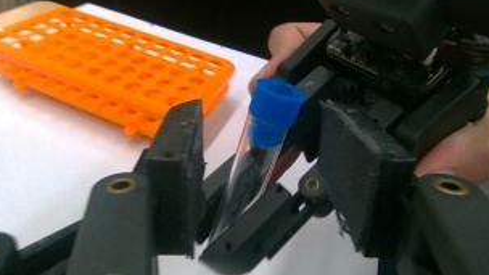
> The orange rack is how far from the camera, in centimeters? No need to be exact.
That's 34cm.
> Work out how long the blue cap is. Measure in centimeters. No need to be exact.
close to 2cm
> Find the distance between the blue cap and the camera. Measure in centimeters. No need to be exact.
Looks like 10cm.
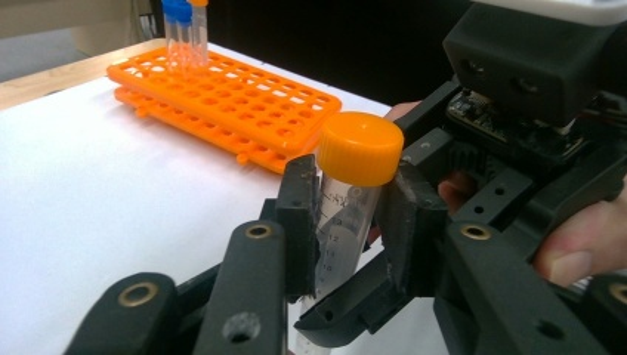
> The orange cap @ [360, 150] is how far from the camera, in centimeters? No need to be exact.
That's 8cm.
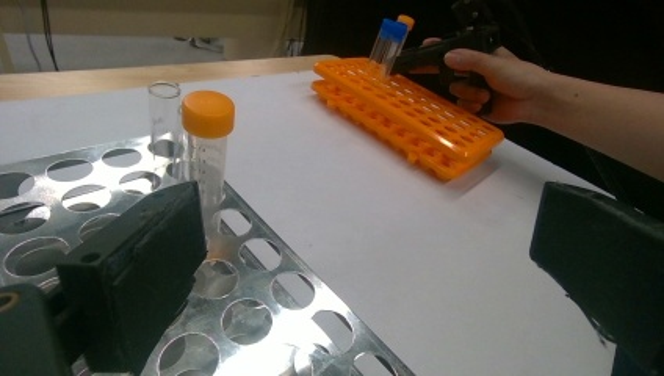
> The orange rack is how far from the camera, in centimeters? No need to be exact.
That's 37cm.
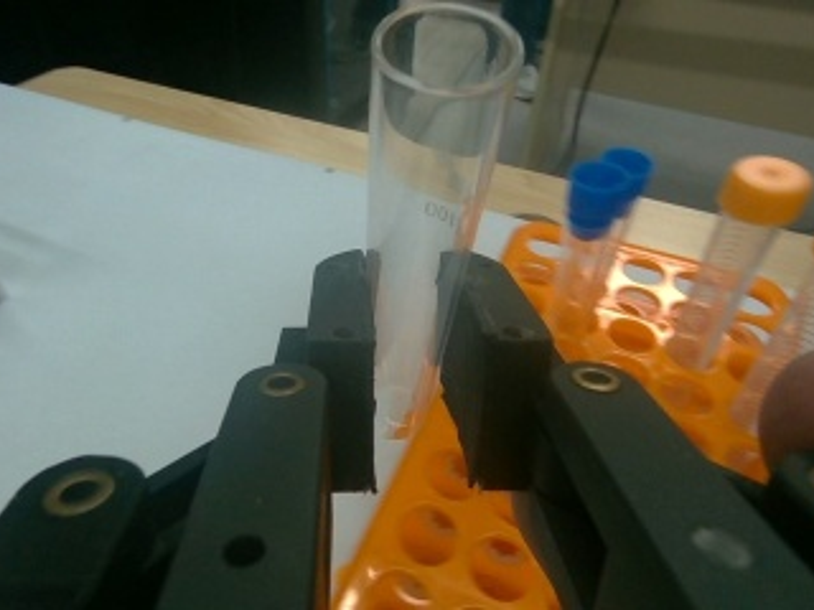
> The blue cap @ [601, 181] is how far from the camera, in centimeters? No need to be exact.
That's 16cm.
